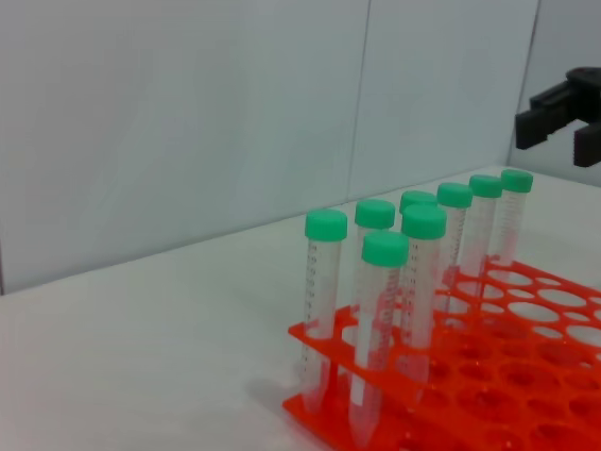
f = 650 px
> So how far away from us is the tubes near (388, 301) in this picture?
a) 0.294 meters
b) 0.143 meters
a) 0.294 meters
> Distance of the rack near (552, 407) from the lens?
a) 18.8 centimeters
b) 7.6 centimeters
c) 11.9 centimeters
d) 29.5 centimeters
d) 29.5 centimeters
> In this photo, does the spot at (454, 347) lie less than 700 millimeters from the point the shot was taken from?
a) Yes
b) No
a) Yes
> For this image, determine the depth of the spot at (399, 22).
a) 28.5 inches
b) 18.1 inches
a) 28.5 inches
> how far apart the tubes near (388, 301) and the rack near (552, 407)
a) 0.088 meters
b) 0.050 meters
a) 0.088 meters
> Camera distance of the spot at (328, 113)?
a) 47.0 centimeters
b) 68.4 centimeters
b) 68.4 centimeters
